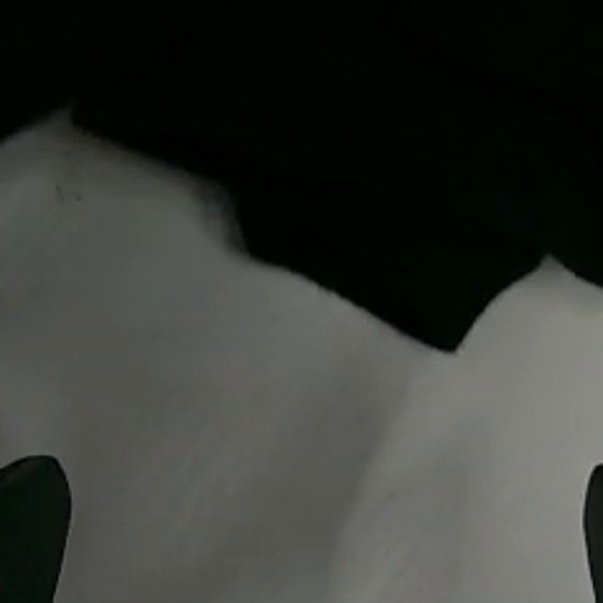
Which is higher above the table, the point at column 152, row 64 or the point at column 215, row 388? the point at column 152, row 64
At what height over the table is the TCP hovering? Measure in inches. 1.2 in
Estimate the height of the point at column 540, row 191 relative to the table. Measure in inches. 0.7 in
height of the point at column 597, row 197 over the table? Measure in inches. 0.7 in
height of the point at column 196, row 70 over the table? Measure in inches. 0.8 in
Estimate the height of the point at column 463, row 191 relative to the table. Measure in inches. 0.7 in
